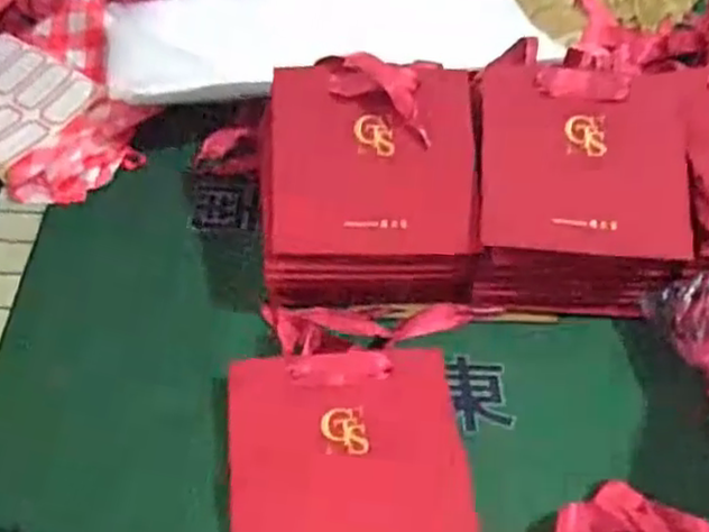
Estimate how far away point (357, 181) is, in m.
0.500
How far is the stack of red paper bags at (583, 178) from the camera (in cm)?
56.6
